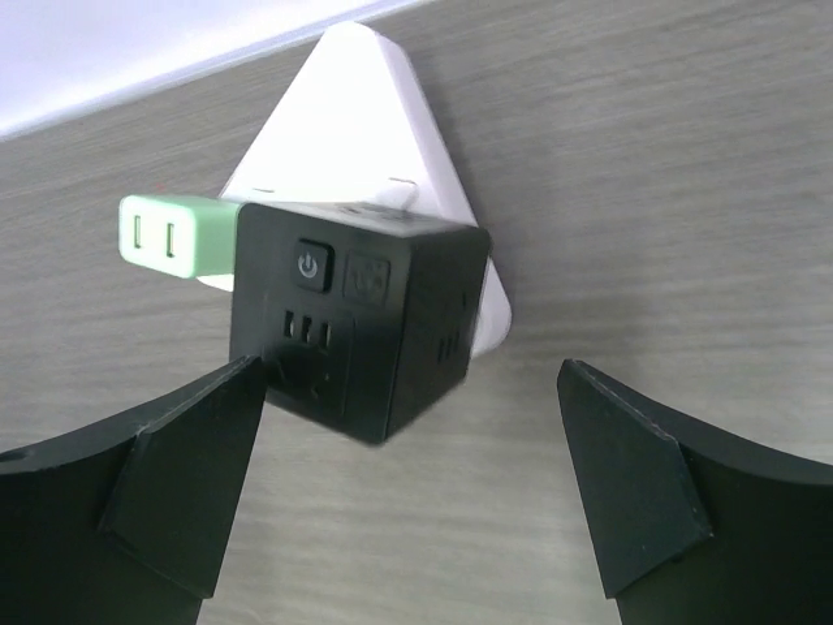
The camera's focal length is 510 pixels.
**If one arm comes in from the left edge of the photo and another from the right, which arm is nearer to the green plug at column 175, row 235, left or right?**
left

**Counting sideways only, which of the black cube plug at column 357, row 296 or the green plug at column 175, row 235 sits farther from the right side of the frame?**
the green plug

